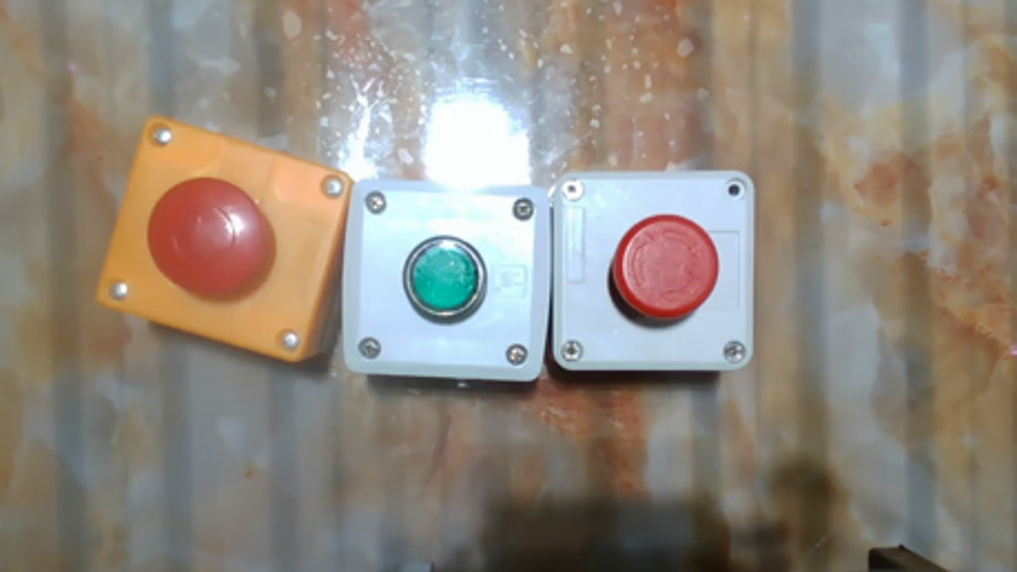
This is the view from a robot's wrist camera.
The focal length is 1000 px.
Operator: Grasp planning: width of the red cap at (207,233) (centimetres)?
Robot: About 4.1 cm
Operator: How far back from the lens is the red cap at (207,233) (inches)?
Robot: About 13.5 in
